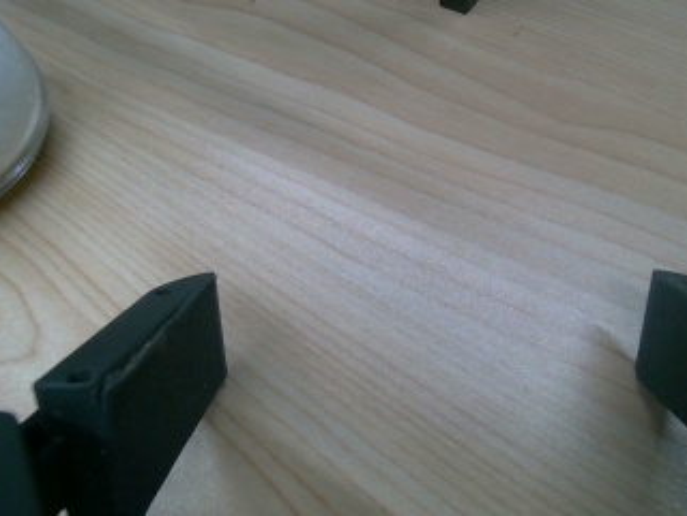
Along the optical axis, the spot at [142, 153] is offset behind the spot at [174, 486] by 1.7 in.
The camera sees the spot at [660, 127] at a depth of 4.4 in.
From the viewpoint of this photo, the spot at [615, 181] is 4.1 in away.
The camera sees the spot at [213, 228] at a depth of 4.3 in.
